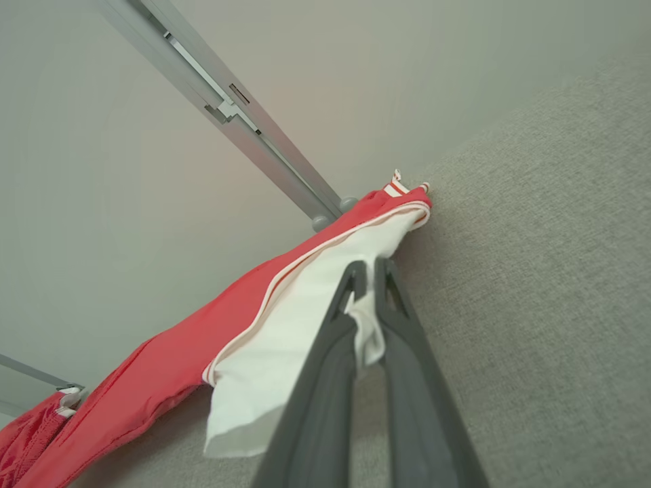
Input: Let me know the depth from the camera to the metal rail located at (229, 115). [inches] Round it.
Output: The depth is 22 inches.
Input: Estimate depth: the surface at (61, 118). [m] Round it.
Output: Approximately 0.55 meters.
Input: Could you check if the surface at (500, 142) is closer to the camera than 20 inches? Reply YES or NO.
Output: YES.
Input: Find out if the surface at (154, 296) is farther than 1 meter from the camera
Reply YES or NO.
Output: NO.
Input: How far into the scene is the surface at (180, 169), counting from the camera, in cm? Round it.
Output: 61 centimeters from the camera.
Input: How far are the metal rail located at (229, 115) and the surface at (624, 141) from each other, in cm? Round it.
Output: They're about 51 centimeters apart.
